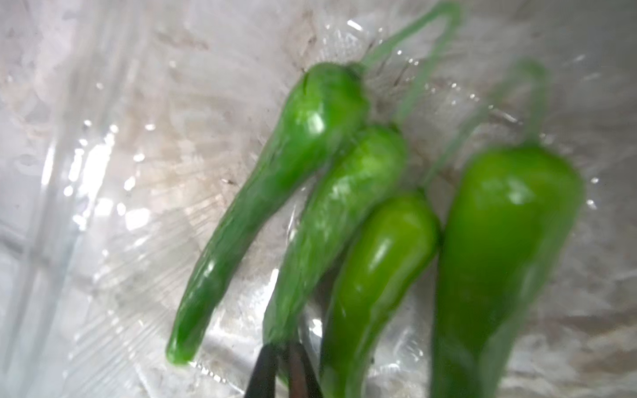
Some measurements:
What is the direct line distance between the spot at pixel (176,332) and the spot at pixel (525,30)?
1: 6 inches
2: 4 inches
1
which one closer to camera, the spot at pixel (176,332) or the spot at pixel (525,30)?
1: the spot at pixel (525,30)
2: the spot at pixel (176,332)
1
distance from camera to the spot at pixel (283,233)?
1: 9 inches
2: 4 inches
2
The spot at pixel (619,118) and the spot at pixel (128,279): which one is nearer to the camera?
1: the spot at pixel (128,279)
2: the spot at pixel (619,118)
2
